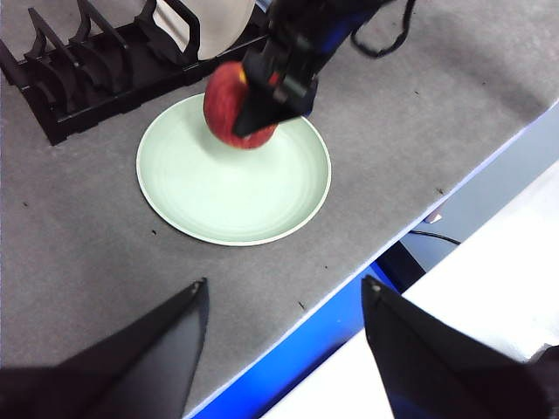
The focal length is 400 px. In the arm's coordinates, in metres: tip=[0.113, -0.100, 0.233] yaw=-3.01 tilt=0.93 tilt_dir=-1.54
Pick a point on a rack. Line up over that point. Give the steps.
Rack: pixel (79, 71)
Going straight down, the gripper lands at: (250, 394)
Gap right in the picture ≈ -0.184 m
Gap up in the picture ≈ 0.282 m
Picture right, in the arm's axes = (cos(yaw), sin(yaw)) = (cos(-3.01), sin(-3.01)) = (-0.991, -0.131)
Picture up, in the arm's axes = (-sin(yaw), cos(yaw)) = (0.131, -0.991)
Move = gap right × picture right + gap up × picture up = -0.184 × (-0.991, -0.131) + 0.282 × (0.131, -0.991) = (0.219, -0.255) m
New position = tip + move = (0.113, -0.100) + (0.219, -0.255) = (0.332, -0.355) m
Distance to move = √(0.219² + (-0.255)²) = 0.336 m
Lined up already (within 0.02 m)? 0.336 ≥ 0.02, so no
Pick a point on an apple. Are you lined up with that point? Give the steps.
Apple: pixel (228, 110)
Going straight down, the gripper lands at: (250, 394)
Gap right in the picture ≈ -0.035 m
Gap up in the picture ≈ 0.226 m
Picture right, in the arm's axes = (cos(yaw), sin(yaw)) = (cos(-3.01), sin(-3.01)) = (-0.991, -0.131)
Picture up, in the arm's axes = (-sin(yaw), cos(yaw)) = (0.131, -0.991)
Move = gap right × picture right + gap up × picture up = -0.035 × (-0.991, -0.131) + 0.226 × (0.131, -0.991) = (0.064, -0.219) m
New position = tip + move = (0.113, -0.100) + (0.064, -0.219) = (0.177, -0.319) m
Distance to move = √(0.064² + (-0.219)²) = 0.228 m
Lined up (within 0.02 m)? 0.228 ≥ 0.02, so no
